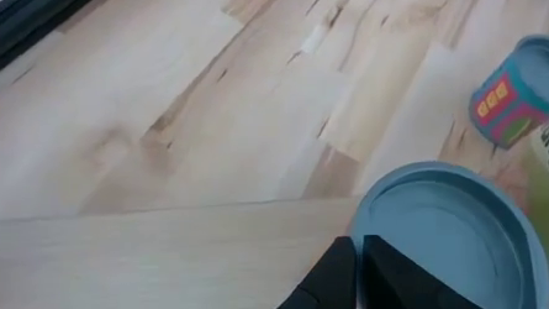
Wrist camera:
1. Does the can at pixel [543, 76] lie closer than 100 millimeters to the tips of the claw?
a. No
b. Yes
a
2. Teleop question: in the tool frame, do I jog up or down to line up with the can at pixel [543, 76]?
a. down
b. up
b
